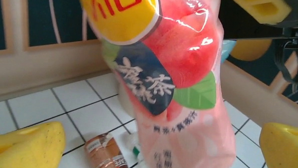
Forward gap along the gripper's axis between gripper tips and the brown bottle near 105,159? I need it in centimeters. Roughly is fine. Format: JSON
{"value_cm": 17}
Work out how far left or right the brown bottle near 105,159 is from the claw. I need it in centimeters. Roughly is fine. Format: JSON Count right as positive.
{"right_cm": -10}
